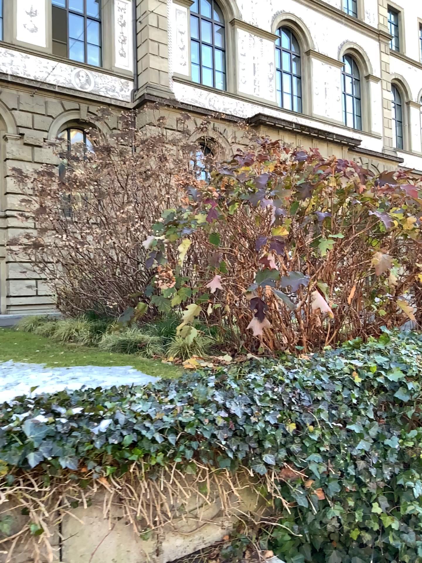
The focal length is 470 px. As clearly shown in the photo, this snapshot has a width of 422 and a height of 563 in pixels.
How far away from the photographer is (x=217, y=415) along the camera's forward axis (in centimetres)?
189

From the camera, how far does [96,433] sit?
5.31ft

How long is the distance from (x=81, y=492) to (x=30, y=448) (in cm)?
24

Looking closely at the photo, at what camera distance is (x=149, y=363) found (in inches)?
162

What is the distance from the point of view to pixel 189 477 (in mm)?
1812

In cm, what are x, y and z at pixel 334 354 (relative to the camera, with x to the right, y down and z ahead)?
(72, 46, 272)

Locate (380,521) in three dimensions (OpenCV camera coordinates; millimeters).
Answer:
(780, 1126, 2139)

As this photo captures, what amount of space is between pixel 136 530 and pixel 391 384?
1509mm

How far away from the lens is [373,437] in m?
2.22

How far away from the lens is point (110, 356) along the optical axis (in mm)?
4594

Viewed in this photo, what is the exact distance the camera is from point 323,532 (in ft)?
6.66

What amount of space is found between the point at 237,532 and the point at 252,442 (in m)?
0.38

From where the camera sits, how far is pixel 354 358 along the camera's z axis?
262cm

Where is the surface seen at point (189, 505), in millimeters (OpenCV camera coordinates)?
(-82, 902, 1827)

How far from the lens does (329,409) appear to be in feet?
7.18

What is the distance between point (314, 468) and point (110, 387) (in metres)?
0.99

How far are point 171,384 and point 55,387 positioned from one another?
0.57 metres
